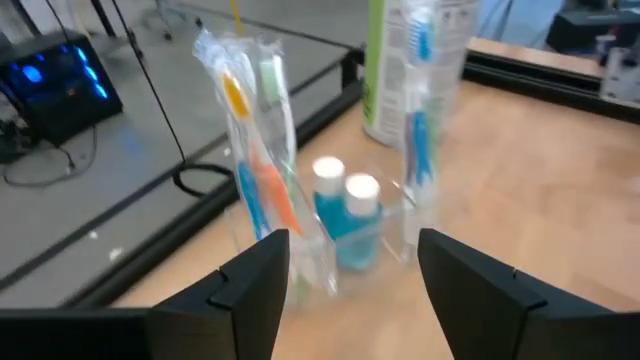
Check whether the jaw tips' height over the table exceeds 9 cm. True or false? True.
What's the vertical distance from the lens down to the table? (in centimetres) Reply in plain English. The camera is at 25.4 cm.
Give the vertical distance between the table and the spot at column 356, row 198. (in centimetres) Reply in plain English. It's 9.1 cm up.
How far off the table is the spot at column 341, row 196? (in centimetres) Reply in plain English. Its height is 8.1 cm.
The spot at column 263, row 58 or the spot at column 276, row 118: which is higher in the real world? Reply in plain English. The spot at column 263, row 58 is higher.
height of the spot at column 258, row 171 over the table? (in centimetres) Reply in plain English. It's 11.3 cm up.
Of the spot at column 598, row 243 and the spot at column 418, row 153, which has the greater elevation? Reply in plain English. It's the spot at column 418, row 153.
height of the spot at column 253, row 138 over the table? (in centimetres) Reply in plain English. It's 13.2 cm up.
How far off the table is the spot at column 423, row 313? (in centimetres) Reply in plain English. Its height is 0.0 cm.
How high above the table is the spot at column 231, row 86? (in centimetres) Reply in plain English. Its height is 16.3 cm.
